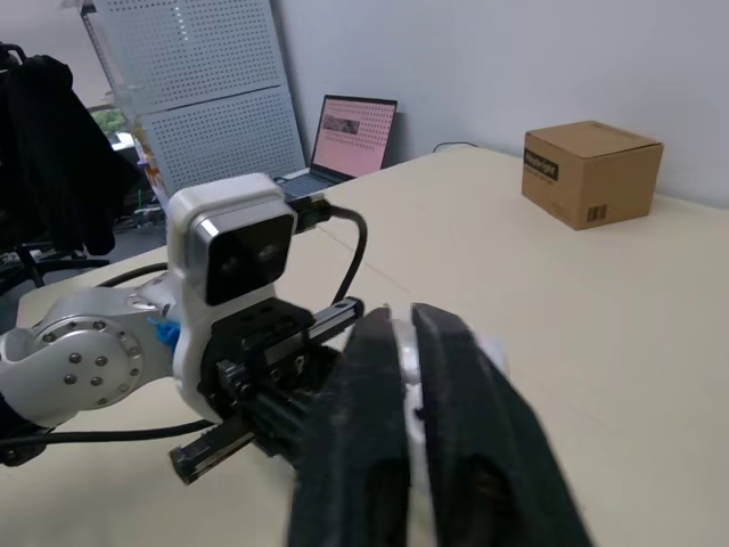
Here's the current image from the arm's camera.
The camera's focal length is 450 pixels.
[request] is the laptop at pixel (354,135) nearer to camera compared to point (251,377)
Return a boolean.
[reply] false
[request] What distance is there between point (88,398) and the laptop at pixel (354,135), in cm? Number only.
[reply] 104.2
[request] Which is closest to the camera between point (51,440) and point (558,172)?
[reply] point (51,440)
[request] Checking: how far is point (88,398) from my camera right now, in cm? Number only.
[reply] 23.8
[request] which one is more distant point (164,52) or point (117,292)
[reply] point (164,52)
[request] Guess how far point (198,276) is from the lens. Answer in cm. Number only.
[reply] 17.6
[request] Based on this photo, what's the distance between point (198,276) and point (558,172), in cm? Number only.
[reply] 49.8
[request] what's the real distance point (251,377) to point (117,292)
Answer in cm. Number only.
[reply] 11.3
